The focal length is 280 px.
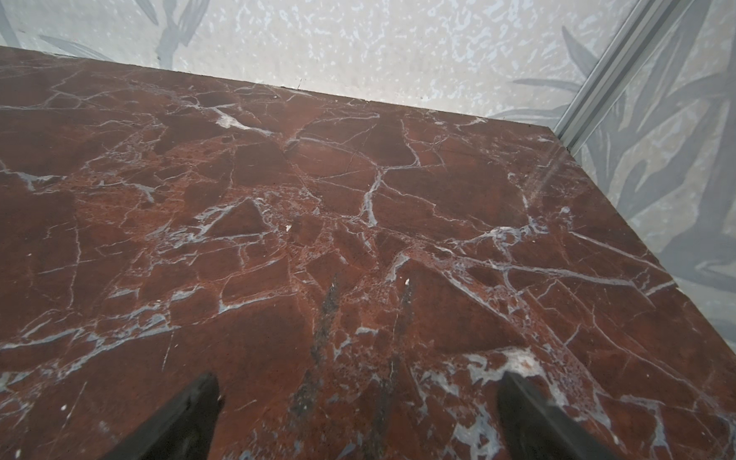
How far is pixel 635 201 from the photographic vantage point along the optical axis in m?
0.358

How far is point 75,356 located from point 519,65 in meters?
0.525

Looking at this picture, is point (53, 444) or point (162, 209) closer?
point (53, 444)

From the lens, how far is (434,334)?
19.2cm

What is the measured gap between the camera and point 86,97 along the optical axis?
11.60 inches

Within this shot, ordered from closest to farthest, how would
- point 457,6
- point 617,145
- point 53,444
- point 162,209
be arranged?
point 53,444 < point 162,209 < point 457,6 < point 617,145

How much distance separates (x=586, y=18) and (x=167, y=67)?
1.848ft

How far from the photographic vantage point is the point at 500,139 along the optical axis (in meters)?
0.382

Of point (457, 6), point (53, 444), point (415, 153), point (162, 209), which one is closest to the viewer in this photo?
point (53, 444)

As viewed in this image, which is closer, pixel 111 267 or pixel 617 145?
pixel 111 267

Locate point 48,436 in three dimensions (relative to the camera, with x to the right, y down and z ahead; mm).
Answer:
(-148, 90, 125)

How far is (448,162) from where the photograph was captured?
0.327m

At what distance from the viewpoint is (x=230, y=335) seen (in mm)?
168

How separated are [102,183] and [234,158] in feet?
0.345

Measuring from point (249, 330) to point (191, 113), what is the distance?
10.24 inches

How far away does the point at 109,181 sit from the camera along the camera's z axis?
0.743 feet

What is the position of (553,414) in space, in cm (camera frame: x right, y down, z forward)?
(4.7, 4.4, 7.5)

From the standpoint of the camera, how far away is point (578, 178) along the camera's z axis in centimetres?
35.0

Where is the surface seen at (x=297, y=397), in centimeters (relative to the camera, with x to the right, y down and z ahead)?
(-3.9, 8.5, 15.4)

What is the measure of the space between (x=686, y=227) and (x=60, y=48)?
0.792 metres

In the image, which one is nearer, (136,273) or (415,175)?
(136,273)

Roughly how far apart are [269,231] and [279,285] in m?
0.047

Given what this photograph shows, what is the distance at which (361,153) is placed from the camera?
310 mm
